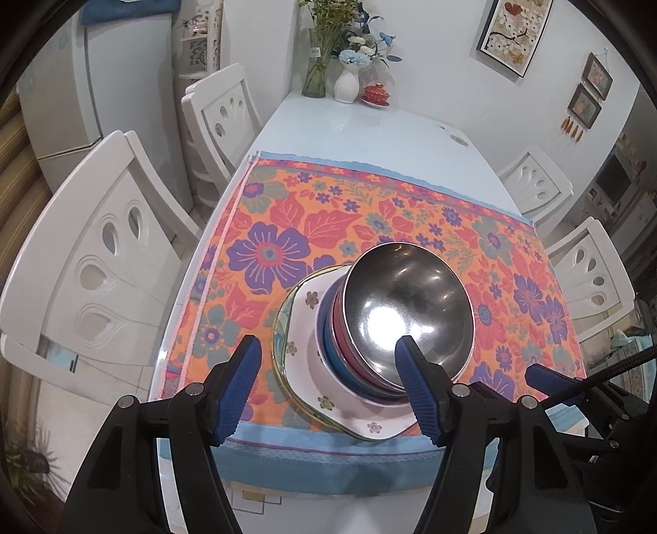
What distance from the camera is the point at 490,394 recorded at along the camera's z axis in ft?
0.33

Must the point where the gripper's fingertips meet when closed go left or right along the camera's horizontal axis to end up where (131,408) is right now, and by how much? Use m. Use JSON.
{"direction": "left", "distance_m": 0.069}

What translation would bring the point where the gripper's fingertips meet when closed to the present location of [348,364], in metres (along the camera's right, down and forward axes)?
(0.016, 0.028, 0.037)

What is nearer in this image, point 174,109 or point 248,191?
point 248,191

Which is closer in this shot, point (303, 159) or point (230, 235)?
point (230, 235)

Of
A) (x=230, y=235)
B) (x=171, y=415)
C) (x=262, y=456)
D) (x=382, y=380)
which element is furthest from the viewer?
(x=230, y=235)

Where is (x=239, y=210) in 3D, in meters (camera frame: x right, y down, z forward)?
(-0.136, -0.100, 0.370)

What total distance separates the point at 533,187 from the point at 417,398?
1109mm

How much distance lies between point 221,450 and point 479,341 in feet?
1.18

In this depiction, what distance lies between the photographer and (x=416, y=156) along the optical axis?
60.4 cm

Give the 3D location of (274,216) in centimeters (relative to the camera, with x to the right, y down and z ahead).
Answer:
(-7.8, -8.9, 37.6)

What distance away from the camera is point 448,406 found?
70 mm

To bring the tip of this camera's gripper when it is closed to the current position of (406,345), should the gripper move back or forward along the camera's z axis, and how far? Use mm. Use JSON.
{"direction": "back", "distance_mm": 22}

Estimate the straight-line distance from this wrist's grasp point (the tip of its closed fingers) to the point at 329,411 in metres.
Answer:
0.11

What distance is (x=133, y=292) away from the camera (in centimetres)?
29.0

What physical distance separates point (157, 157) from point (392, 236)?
1.08 meters

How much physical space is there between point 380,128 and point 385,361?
73.7 centimetres

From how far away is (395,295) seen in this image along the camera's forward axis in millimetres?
207

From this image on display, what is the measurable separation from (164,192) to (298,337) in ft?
1.16

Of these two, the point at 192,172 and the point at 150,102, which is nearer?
the point at 150,102

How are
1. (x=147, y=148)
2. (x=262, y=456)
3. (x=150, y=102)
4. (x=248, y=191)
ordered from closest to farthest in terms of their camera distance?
(x=262, y=456), (x=248, y=191), (x=150, y=102), (x=147, y=148)

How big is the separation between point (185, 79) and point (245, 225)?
831 mm

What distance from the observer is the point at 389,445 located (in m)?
0.22

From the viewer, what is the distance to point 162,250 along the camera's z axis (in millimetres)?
365

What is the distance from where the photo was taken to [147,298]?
319 mm

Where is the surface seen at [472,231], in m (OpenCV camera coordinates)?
(0.303, -0.089, 0.453)

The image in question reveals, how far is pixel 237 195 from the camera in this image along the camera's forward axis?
393mm
